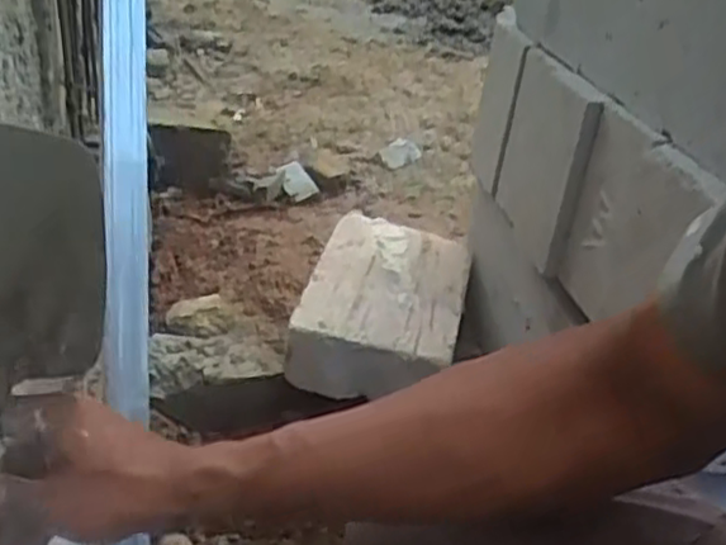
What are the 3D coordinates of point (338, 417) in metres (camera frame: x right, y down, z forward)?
(-0.014, 0.083, 0.486)

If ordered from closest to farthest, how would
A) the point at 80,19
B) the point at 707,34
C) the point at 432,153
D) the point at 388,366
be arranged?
1. the point at 707,34
2. the point at 388,366
3. the point at 80,19
4. the point at 432,153

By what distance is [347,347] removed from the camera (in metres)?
1.000

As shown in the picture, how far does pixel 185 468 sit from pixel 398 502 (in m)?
0.119

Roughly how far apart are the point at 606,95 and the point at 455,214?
1.009 meters

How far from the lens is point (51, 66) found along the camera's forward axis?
4.564 ft

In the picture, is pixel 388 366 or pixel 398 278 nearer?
pixel 388 366

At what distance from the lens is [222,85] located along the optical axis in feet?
7.930

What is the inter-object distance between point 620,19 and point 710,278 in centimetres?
53.6

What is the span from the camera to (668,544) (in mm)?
496

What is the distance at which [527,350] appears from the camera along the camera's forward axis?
1.568ft

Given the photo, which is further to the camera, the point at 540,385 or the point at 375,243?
the point at 375,243

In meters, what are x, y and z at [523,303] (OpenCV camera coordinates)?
(0.197, 0.038, 1.039)

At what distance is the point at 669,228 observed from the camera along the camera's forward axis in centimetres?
71.3

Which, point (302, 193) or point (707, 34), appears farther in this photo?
point (302, 193)

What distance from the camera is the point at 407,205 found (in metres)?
1.865

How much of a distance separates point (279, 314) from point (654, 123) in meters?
0.766

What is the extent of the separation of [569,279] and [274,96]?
1.596 metres

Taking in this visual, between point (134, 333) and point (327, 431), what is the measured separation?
0.250 m

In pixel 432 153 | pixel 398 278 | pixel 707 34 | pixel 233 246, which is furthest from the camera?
pixel 432 153

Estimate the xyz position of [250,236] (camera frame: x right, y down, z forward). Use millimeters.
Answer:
(-211, -67, 1587)

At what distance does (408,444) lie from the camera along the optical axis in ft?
1.539

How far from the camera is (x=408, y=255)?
3.876 feet
